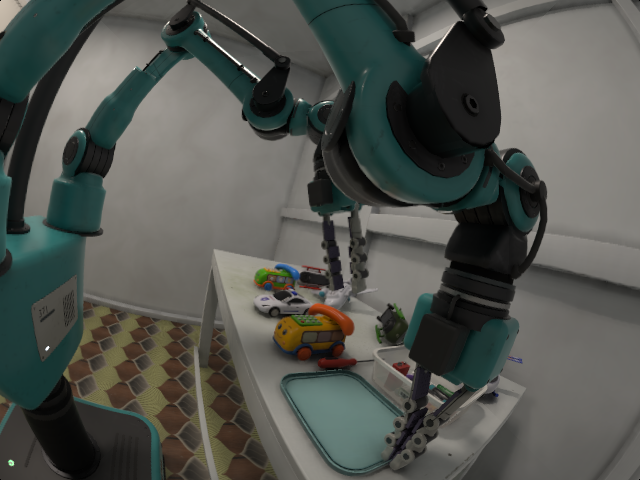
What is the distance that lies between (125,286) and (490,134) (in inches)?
83.03

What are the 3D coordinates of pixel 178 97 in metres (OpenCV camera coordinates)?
(-1.087, -1.094, 1.399)

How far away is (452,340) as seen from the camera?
0.413 ft

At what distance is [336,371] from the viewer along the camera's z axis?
13.28 inches

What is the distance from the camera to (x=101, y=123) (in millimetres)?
306

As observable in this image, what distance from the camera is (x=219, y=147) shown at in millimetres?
1631

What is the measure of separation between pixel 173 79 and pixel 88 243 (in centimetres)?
142.6

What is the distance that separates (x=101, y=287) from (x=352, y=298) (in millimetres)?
1887

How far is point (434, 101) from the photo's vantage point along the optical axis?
0.074 m

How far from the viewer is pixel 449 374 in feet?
0.456

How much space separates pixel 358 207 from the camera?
347 mm

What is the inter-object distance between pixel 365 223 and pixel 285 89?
709 millimetres

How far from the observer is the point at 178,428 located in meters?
0.682

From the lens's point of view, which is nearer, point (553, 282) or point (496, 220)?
point (496, 220)

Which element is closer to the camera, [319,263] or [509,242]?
[509,242]

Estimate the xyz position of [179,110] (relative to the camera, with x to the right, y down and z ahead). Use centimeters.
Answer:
(-106.7, -98.3, 142.7)

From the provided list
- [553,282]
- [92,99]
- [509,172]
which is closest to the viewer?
[509,172]

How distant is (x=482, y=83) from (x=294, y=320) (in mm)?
390

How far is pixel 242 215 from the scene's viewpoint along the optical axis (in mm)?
1800

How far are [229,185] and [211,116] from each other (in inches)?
22.70

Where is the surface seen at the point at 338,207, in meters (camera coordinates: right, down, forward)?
(0.027, -0.047, 0.344)

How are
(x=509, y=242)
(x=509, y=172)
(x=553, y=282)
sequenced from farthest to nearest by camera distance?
(x=553, y=282) → (x=509, y=242) → (x=509, y=172)

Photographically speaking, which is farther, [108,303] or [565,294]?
[108,303]
